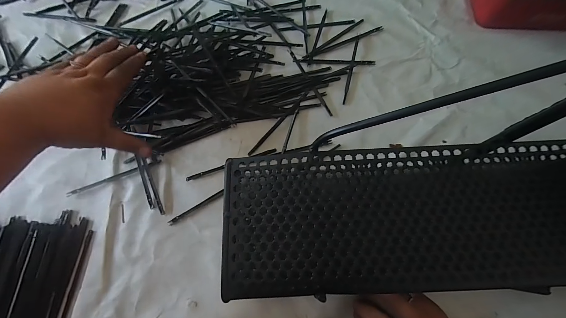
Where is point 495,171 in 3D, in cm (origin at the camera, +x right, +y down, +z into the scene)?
(22.1, 1.3, 25.7)

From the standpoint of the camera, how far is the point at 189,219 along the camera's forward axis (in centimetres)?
34.6

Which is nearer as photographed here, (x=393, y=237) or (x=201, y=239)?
(x=393, y=237)

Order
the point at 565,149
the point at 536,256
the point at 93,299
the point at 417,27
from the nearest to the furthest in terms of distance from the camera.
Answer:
the point at 536,256, the point at 565,149, the point at 93,299, the point at 417,27

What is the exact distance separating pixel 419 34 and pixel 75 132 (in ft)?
1.688

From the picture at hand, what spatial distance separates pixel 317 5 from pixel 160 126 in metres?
0.343

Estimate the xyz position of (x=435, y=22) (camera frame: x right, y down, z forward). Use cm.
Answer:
(26.4, -23.5, 42.6)

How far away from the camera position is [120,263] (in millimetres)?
329

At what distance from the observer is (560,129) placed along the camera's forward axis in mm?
367

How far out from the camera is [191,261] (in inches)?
12.98

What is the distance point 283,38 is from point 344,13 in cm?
11.8

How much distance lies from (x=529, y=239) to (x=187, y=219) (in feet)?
1.260

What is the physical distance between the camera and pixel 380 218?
0.250 m

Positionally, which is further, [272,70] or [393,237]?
[272,70]

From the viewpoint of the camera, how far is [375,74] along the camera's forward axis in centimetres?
39.7

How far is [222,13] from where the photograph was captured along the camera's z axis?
435 mm

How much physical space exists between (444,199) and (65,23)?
2.179ft

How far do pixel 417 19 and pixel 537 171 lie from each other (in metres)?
0.320

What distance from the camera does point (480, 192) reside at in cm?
25.4

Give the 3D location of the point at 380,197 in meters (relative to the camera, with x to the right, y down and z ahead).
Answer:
(0.103, 0.041, 0.259)

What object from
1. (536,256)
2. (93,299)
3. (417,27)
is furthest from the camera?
(417,27)

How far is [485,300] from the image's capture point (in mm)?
293

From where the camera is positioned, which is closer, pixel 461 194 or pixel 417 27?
pixel 461 194
